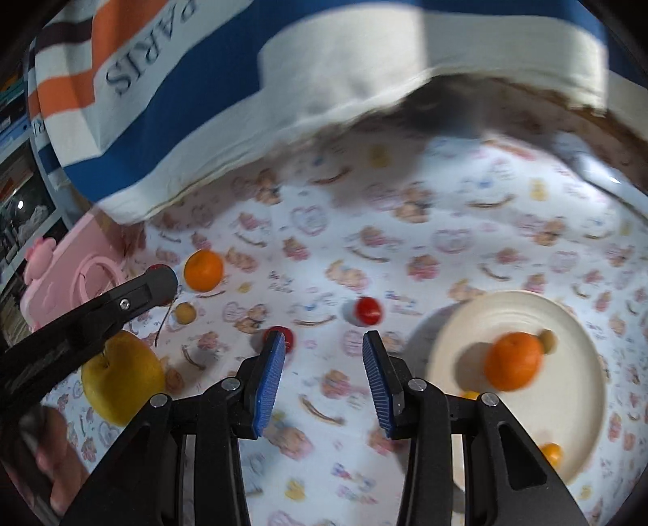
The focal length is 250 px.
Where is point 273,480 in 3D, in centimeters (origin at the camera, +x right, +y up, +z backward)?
(-3.6, -14.9, -13.0)

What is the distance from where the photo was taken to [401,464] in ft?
0.425

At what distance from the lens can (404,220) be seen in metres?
0.194

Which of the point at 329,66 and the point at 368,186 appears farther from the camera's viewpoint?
the point at 368,186

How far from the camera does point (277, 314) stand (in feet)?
0.787

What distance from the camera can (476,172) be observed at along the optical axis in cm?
14.6

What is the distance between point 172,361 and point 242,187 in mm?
189

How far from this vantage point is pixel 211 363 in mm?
205

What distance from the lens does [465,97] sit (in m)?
0.133

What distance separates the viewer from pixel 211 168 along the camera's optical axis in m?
0.167

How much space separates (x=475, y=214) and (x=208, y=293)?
286 millimetres

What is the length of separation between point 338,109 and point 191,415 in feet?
0.395

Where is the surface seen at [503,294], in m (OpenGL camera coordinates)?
(0.166, -0.020, -0.186)

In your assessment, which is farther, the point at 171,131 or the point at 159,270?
the point at 171,131

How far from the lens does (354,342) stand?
0.209 m

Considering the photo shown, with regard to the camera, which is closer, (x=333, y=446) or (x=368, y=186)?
(x=333, y=446)

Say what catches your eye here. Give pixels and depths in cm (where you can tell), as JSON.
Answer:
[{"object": "red cherry", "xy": [289, 338]}, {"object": "cream plate", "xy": [527, 302], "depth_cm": 17.9}, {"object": "cherry tomato", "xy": [367, 310], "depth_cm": 21.0}]

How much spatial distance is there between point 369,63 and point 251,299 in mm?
237
